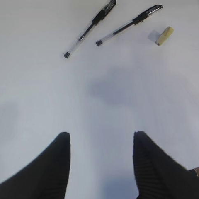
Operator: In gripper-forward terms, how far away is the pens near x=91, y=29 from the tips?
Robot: Approx. 0.285 m.
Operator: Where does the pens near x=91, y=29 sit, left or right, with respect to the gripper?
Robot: Hmm, left.
